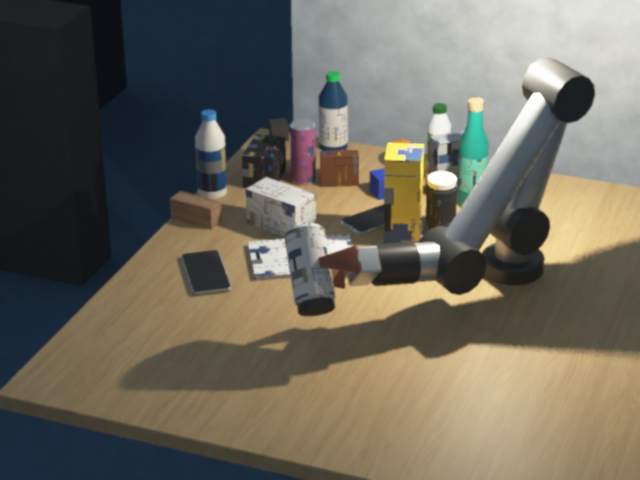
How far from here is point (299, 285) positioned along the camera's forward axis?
266.8 centimetres

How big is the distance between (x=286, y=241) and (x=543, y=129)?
50.6 centimetres

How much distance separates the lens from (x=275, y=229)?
3080 mm

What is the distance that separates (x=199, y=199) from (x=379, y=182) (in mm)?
375

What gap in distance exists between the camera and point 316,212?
3163mm

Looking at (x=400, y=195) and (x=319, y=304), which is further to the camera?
(x=400, y=195)

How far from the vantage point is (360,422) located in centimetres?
252.0

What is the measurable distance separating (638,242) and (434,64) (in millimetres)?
746

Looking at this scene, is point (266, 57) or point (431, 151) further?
point (266, 57)

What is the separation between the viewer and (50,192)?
4.35 metres

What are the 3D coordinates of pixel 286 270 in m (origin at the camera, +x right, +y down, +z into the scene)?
(-0.064, 0.058, 2.938)

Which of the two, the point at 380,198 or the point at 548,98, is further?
the point at 380,198

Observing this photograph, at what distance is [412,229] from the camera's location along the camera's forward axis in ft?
9.88

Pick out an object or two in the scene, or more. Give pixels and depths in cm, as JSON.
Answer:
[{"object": "jar", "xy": [440, 200], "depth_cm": 302.1}, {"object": "bottle", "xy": [472, 151], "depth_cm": 310.1}]

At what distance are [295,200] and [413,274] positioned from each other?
40.1cm

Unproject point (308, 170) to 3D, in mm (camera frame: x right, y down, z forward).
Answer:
(-24, -146, 3252)

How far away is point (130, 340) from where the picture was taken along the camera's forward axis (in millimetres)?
2744

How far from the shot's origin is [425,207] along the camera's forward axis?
317.8cm
